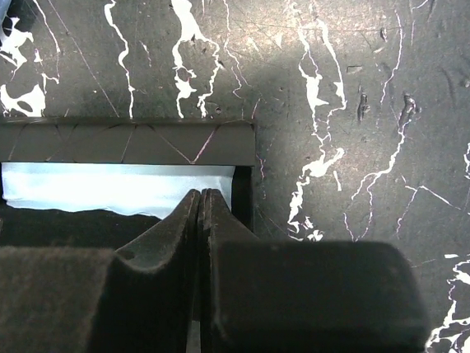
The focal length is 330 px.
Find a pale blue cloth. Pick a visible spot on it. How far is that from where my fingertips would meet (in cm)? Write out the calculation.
Where the fingertips would meet: at (201, 194), depth: about 14.9 cm
Pale blue cloth: at (127, 190), depth: about 17.5 cm
Ahead = object depth - fingertip depth = 17.5 - 14.9 = 2.6 cm
Right of the fingertips: about -4.1 cm
Down from the fingertips: about 0.0 cm
Straight-line distance = sqrt(ahead^2 + right^2 + down^2) = sqrt(2.6^2 + (-4.1)^2 + 0.0^2) = 4.9 cm
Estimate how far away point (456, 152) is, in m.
0.158
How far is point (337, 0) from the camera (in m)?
0.149
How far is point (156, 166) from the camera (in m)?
0.169
